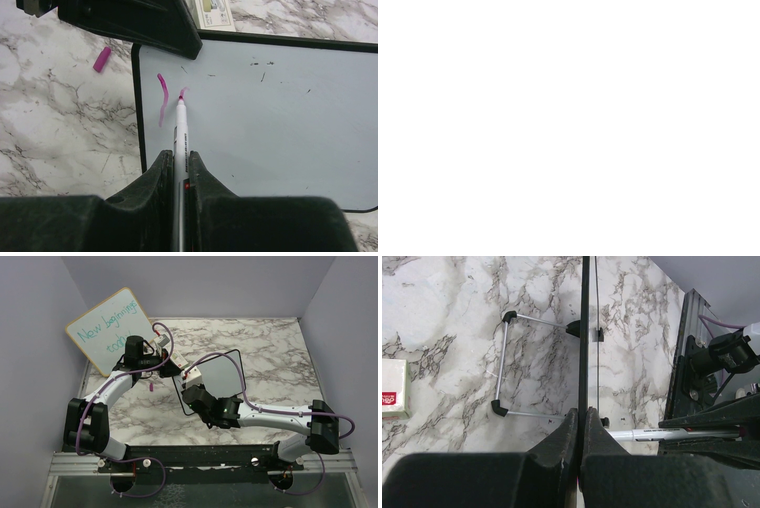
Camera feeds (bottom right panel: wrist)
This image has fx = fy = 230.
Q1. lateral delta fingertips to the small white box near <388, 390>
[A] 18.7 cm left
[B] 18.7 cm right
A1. [A] 18.7 cm left

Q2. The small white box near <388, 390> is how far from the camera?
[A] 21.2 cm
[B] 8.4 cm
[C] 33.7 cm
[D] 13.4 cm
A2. [A] 21.2 cm

